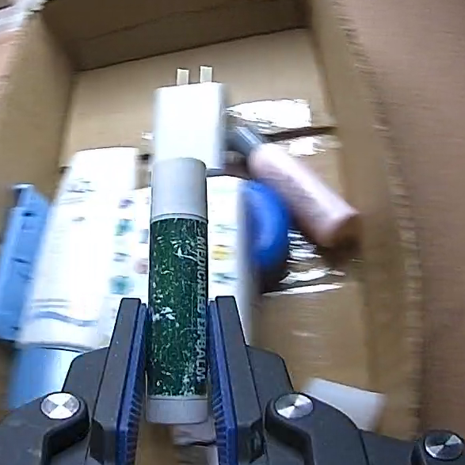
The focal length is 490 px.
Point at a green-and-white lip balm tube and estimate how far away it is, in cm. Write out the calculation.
Position in the image: (180, 192)
Opposite edges: (177, 158), (177, 424)
Size in pixels = 424 - 158 = 266 px
Real size: about 6.9 cm
Distance from the camera = focal length * real size / size in pixels = 490 * 6.9 / 266 = 12.7 cm
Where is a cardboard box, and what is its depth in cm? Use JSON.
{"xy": [254, 13], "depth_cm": 27.7}
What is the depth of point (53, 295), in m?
0.201
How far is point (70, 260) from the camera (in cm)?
21.0
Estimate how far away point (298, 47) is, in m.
0.271
